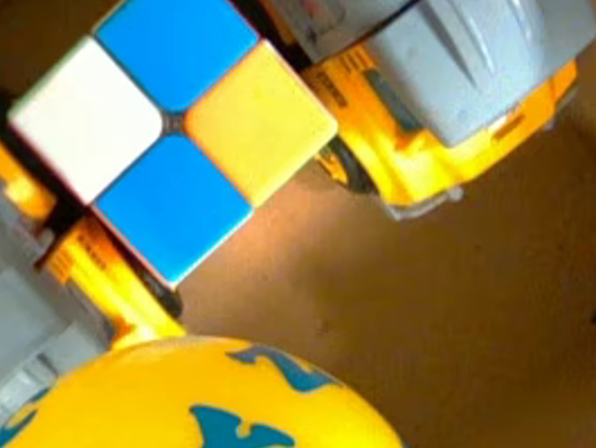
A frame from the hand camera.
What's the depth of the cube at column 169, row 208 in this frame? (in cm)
Approximately 15.9cm.
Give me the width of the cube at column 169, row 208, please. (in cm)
roughly 2.5cm
